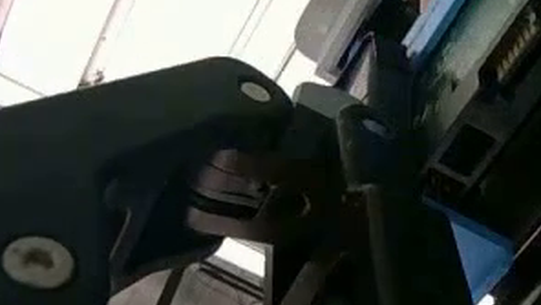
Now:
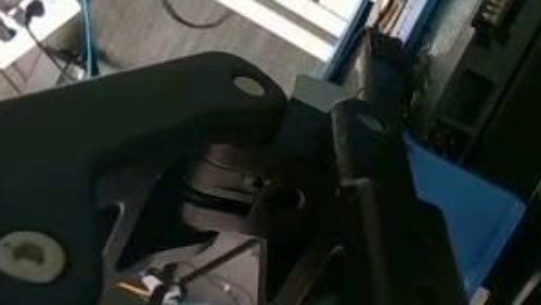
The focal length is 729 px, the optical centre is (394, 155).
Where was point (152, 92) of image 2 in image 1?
on the gripper
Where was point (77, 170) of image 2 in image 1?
on the gripper
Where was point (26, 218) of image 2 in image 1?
on the gripper
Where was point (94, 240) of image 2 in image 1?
on the gripper
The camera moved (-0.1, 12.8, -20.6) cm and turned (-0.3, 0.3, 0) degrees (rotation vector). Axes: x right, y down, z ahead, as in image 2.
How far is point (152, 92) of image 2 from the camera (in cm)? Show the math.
Same point in image 1: it moves with the camera, so can't triangulate
Depth by eye ≈ 9.8 cm
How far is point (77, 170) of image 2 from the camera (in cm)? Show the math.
Same point in image 1: it moves with the camera, so can't triangulate
Depth by eye ≈ 8.1 cm
